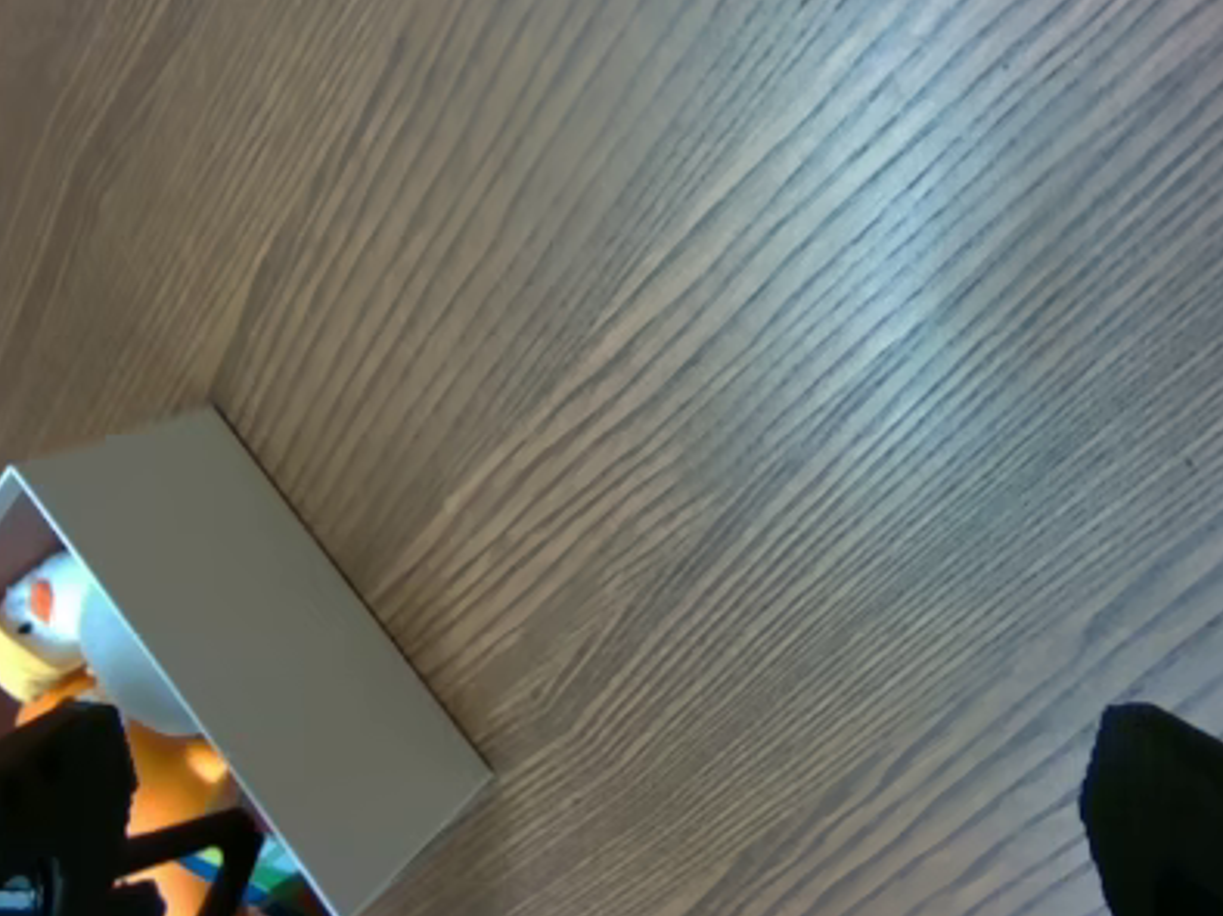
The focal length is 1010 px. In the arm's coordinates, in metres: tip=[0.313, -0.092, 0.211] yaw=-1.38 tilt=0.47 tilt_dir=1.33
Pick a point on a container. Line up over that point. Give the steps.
Container: pixel (234, 616)
Going straight down, the gripper lands at: (920, 353)
Gap right in the picture ~ -0.220 m
Gap up in the picture ~ -0.106 m
Picture right, in the arm's axes = (cos(yaw), sin(yaw)) = (cos(-1.38), sin(-1.38)) = (0.190, -0.982)
Picture up, in the arm's axes = (-sin(yaw), cos(yaw)) = (0.982, 0.190)
Move = gap right * picture right + gap up * picture up = -0.220 * (0.190, -0.982) + (-0.106) * (0.982, 0.190) = (-0.146, 0.196) m
New position = tip + move = (0.313, -0.092) + (-0.146, 0.196) = (0.167, 0.104) m
Length of the move = sqrt((-0.146)**2 + 0.196**2) = 0.244 m
Lined up already (within 0.02 m)? 0.244 >= 0.02, so no
